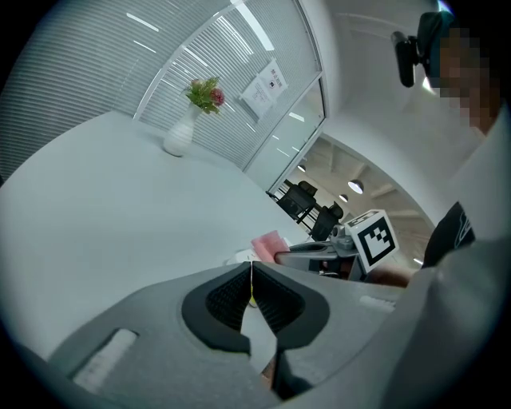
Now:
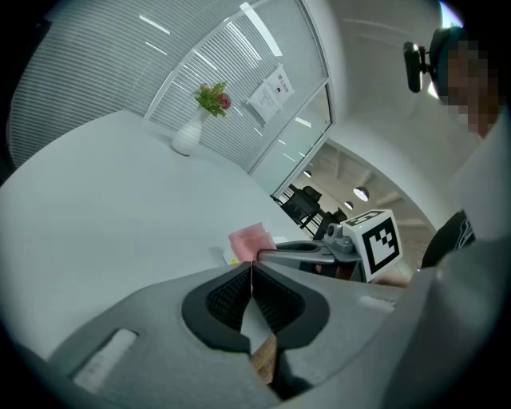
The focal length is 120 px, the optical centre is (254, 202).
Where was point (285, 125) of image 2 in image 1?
[279, 121]
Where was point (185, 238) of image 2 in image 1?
[186, 251]
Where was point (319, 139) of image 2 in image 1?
[313, 133]
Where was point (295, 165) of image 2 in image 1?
[290, 160]
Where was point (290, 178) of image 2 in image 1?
[285, 173]
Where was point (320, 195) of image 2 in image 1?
[316, 189]
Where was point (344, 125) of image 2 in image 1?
[338, 119]
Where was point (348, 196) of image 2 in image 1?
[343, 189]
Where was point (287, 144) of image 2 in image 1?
[280, 139]
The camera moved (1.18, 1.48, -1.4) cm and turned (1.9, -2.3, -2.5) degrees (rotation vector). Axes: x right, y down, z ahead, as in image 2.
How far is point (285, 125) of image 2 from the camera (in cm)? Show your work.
Match in image 1: (279, 121)
Lens distortion: too large to triangulate
Estimated depth ≈ 127.4 cm
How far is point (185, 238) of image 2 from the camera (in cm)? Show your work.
Match in image 1: (186, 251)
Lens distortion: too large to triangulate
Estimated depth ≈ 16.6 cm
